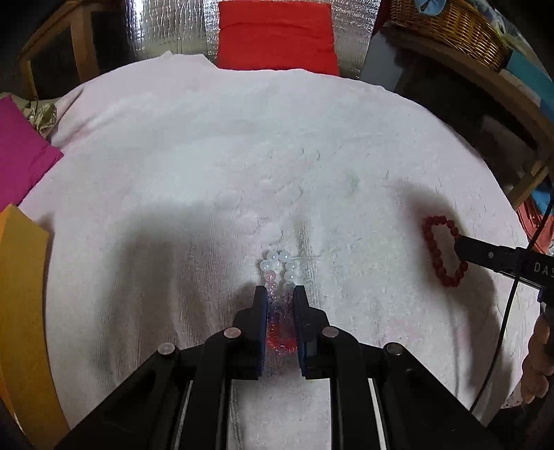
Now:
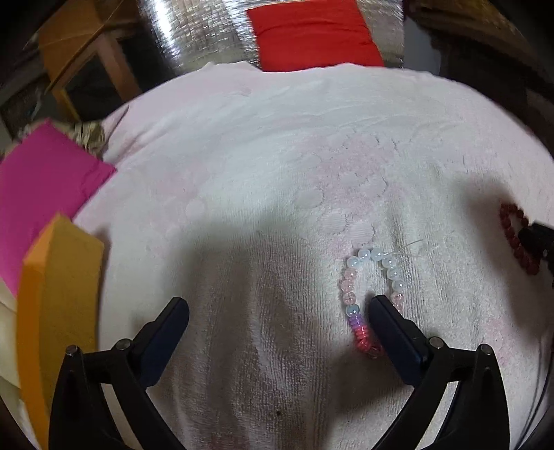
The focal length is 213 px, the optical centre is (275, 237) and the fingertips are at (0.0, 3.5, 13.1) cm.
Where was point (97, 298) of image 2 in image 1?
[43, 285]
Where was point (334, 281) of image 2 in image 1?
[243, 276]
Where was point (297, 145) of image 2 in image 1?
[227, 149]
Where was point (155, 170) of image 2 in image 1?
[98, 159]
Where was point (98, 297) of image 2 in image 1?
[43, 284]
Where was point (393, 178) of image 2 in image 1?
[309, 187]
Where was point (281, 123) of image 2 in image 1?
[219, 125]
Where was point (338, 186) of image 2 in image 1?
[256, 191]
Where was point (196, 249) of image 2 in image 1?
[129, 241]
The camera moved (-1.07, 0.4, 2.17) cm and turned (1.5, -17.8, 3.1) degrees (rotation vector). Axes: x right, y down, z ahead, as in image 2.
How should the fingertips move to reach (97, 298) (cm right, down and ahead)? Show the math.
In image 1: (43, 285)
Lens distortion: too large to triangulate
Depth by eye ≈ 13.7 cm
Right of the camera ≈ -16.3 cm
Down from the camera ≈ 5.6 cm
Offset = (right, down, depth) - fingertips = (-16.3, 5.6, 13.7) - (0.0, 3.5, 13.1) = (-16.3, 2.1, 0.6) cm
Between the fingers? no
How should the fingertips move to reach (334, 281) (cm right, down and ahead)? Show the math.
In image 1: (243, 276)
Lens distortion: too large to triangulate
Depth by eye ≈ 11.4 cm
Right of the camera ≈ 3.3 cm
Down from the camera ≈ 2.5 cm
Offset = (right, down, depth) - fingertips = (3.3, 2.5, 11.4) - (0.0, 3.5, 13.1) = (3.3, -1.0, -1.7) cm
Between the fingers? maybe
